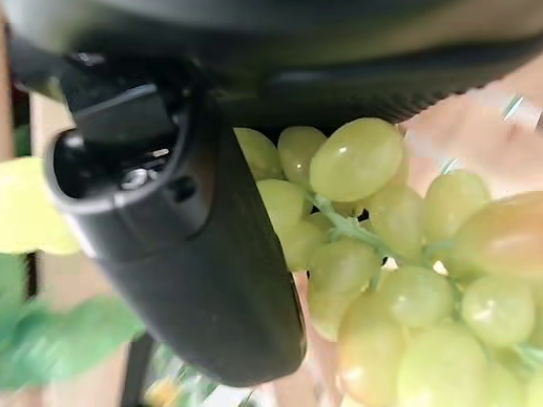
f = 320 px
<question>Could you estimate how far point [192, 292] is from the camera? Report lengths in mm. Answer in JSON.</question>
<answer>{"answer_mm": 61}</answer>
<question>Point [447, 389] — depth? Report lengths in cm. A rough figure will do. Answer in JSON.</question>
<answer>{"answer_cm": 8}</answer>
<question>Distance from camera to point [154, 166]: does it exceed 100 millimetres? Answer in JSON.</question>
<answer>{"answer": false}</answer>
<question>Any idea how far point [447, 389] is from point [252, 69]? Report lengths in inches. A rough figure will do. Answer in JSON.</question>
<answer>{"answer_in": 3}</answer>
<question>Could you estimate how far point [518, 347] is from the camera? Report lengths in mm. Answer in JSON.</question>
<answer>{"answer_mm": 80}</answer>
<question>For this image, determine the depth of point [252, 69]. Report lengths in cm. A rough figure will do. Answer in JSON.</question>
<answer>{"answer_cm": 5}</answer>
